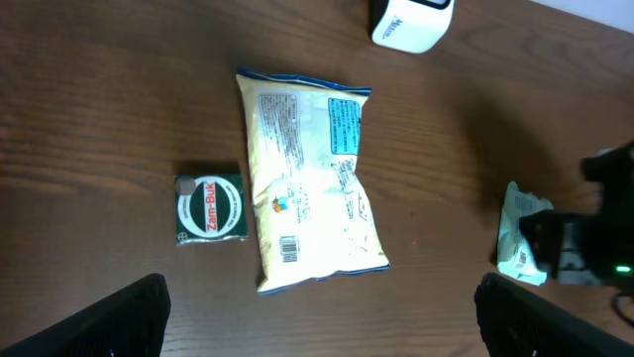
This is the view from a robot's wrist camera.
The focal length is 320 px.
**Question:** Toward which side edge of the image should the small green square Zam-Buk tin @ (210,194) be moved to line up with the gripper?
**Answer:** Right.

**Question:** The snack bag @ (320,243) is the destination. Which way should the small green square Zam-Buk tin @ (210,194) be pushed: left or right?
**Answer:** Right.

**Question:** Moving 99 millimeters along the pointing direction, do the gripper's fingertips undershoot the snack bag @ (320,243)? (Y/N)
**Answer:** Y.

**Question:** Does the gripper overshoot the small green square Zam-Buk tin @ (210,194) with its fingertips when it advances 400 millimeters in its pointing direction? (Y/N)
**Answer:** Y.

